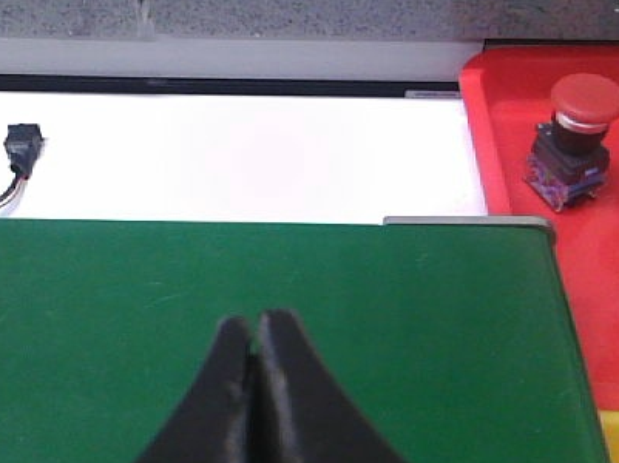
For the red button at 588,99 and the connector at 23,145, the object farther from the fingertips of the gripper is the connector.
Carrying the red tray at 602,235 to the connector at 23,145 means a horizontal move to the left in the frame.
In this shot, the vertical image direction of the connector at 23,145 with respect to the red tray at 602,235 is up.
